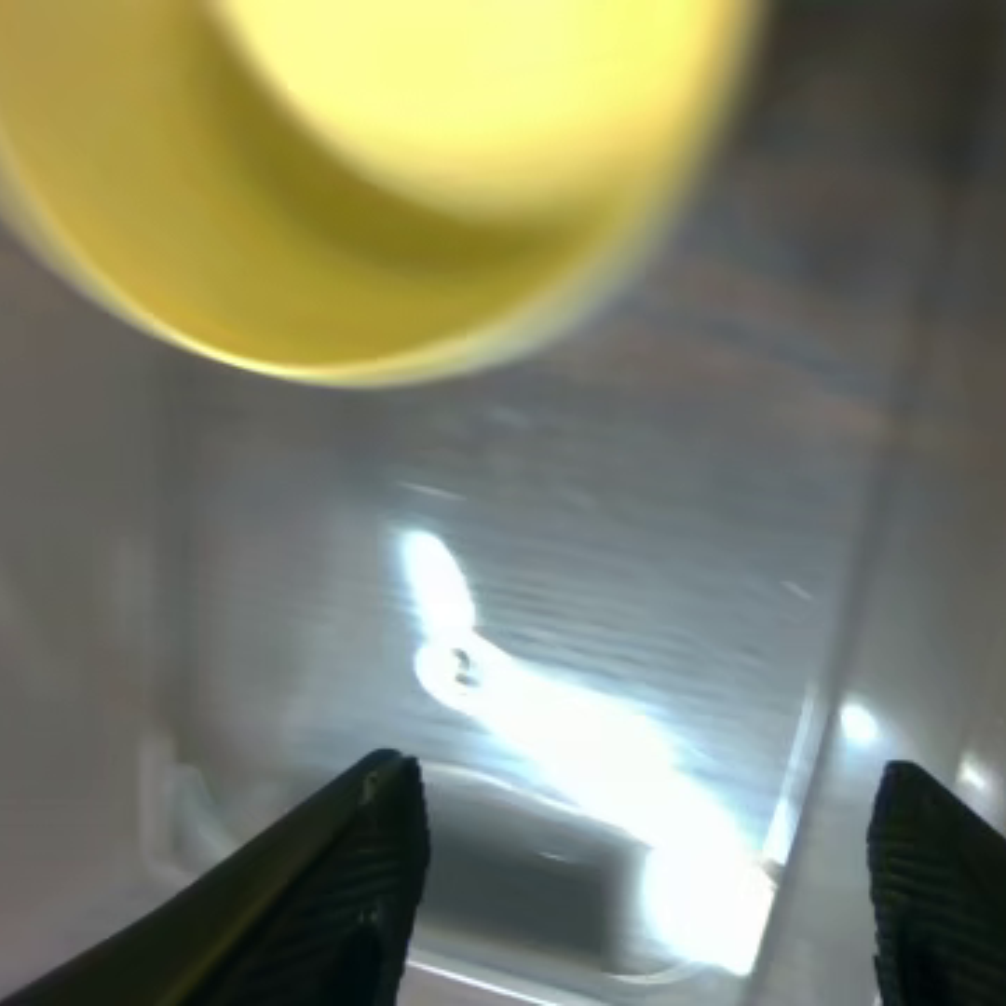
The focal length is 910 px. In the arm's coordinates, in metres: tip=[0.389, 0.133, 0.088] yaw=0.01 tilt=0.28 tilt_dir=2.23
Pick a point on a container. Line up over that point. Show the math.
Container: at (666, 571)
Spot straight below the gripper: (719, 577)
Gap right in the image ≈ -0.011 m
Gap up in the image ≈ 0.000 m
Image right, in the arm's axes = (cos(yaw), sin(yaw)) = (cos(0.01), sin(0.01)) = (1.000, 0.010)
Image up, in the arm's axes = (-sin(yaw), cos(yaw)) = (-0.010, 1.000)
Move = gap right · image right + gap up · image up = -0.011 · (1.000, 0.010) + 0.000 · (-0.010, 1.000) = (-0.011, 0.000) m
Target = tip + move = (0.389, 0.133) + (-0.011, 0.000) = (0.378, 0.133) m
Distance to move = √((-0.011)² + 0.000²) = 0.011 m
Lined up already (within 0.02 m)? 0.011 < 0.02, so yes
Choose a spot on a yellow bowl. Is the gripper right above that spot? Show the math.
Yellow bowl: at (101, 99)
Spot straight below the gripper: (719, 577)
Gap right in the image ≈ -0.090 m
Gap up in the image ≈ 0.084 m
Image right, in the arm's axes = (cos(yaw), sin(yaw)) = (cos(0.01), sin(0.01)) = (1.000, 0.010)
Image up, in the arm's axes = (-sin(yaw), cos(yaw)) = (-0.010, 1.000)
Move = gap right · image right + gap up · image up = -0.090 · (1.000, 0.010) + 0.084 · (-0.010, 1.000) = (-0.091, 0.083) m
Target = tip + move = (0.389, 0.133) + (-0.091, 0.083) = (0.298, 0.216) m
Distance to move = √((-0.091)² + 0.083²) = 0.123 m
Lined up (within 0.02 m)? 0.123 ≥ 0.02, so no
